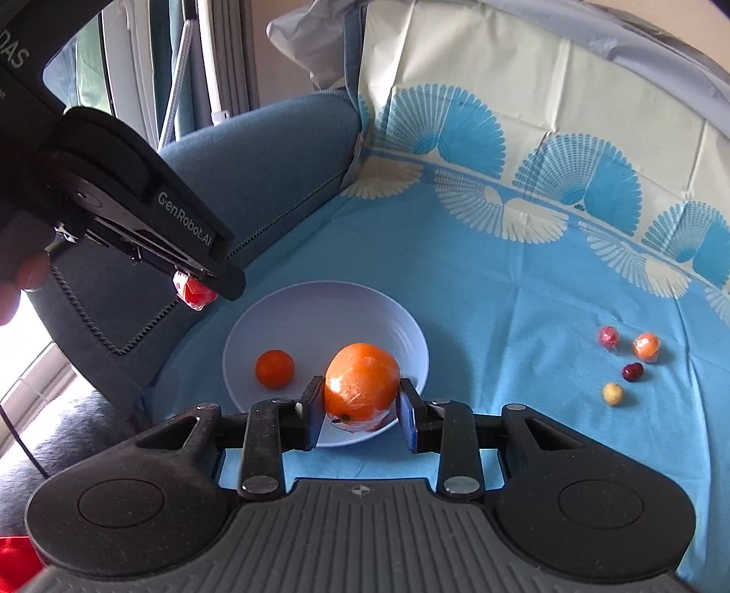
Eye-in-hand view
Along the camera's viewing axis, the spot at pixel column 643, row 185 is 461 mm out.
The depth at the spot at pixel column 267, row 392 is 308 mm.
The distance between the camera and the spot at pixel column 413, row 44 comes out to 514 mm.
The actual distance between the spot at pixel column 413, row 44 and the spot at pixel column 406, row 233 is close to 394 mm.
